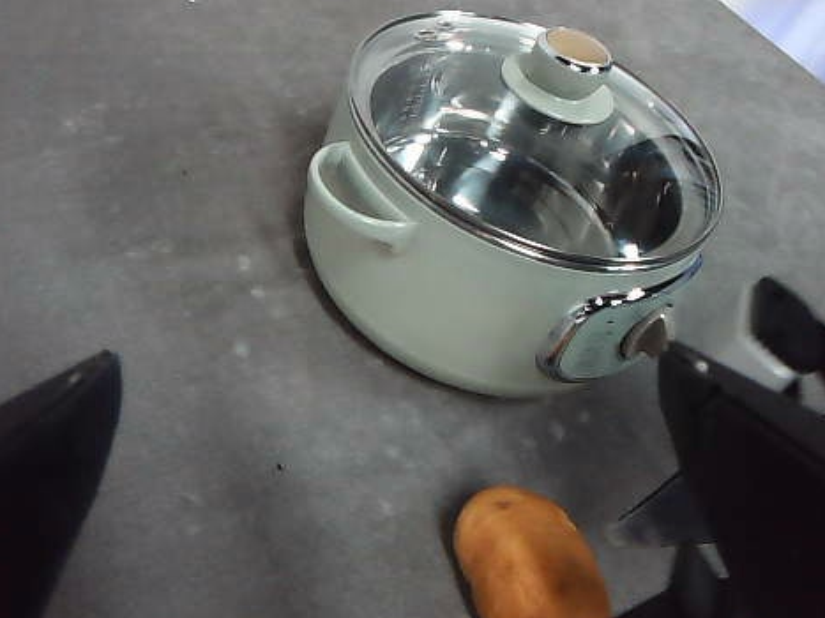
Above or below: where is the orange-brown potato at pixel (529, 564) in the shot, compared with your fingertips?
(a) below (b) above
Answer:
a
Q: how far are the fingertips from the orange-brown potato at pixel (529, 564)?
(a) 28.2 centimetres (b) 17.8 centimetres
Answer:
a
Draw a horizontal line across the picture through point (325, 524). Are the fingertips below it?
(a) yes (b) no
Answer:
b
